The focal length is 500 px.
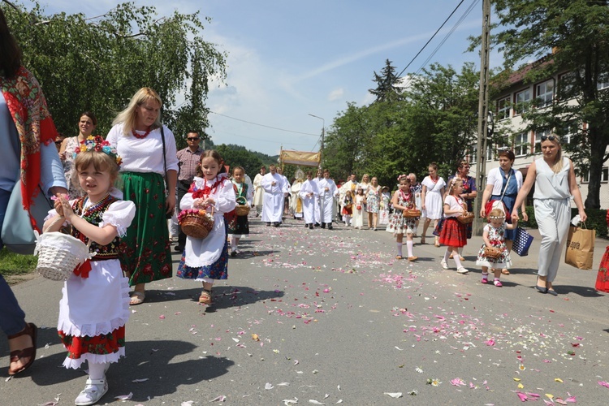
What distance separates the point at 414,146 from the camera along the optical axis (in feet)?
114

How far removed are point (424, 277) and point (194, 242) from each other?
3.94 meters

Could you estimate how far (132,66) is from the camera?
15547mm

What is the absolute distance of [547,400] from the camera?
129 inches

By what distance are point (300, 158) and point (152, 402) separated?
35590 mm

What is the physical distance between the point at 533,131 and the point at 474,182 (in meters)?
12.6

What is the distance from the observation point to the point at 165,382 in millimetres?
3385

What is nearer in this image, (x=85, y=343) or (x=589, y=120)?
(x=85, y=343)

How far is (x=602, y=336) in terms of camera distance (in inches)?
192

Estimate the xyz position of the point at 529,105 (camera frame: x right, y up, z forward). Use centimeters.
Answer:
(990, 430, 2203)

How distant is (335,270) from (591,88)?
18.3 meters

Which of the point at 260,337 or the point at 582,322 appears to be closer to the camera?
the point at 260,337

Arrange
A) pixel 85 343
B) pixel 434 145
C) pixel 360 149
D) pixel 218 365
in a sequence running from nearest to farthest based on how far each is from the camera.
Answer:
1. pixel 85 343
2. pixel 218 365
3. pixel 434 145
4. pixel 360 149

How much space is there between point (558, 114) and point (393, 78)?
177ft

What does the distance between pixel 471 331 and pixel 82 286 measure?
353 centimetres

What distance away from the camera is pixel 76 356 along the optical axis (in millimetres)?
3020

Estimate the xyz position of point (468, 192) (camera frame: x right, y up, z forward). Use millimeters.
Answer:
(3671, 246, 11250)

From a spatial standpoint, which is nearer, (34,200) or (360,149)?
(34,200)

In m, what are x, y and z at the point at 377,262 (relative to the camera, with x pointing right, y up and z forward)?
(1.37, -1.12, 9.45)

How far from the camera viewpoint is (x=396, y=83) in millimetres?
72750

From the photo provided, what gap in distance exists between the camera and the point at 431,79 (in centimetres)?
3192

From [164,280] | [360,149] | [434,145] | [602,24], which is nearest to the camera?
[164,280]

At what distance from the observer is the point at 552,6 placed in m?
19.3
